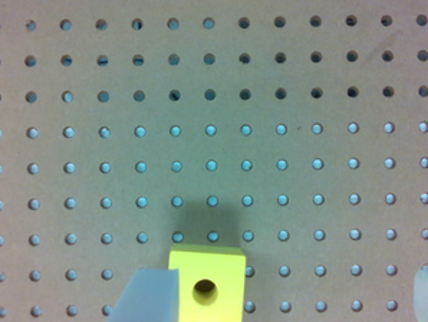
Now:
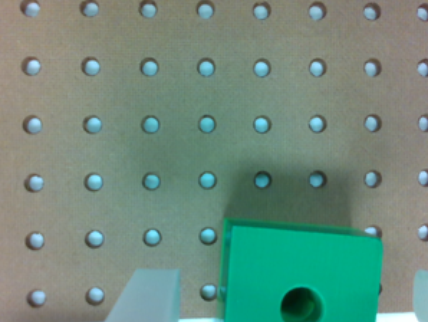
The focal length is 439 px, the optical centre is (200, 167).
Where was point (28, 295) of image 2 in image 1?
out of view
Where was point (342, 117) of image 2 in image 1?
out of view
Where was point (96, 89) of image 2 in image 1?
out of view
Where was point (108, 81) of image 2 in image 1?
out of view
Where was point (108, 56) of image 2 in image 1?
out of view
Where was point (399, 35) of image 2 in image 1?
out of view
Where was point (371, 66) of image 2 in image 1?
out of view
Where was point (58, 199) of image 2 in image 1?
out of view
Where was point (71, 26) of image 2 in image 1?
out of view
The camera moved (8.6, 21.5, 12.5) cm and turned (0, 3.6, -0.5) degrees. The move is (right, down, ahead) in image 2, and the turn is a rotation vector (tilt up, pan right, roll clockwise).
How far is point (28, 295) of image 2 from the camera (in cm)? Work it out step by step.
In image 1: out of view, so can't triangulate
Depth ~ 18.8 cm
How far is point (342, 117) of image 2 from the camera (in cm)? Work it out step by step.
In image 1: out of view, so can't triangulate
Depth ~ 19.5 cm
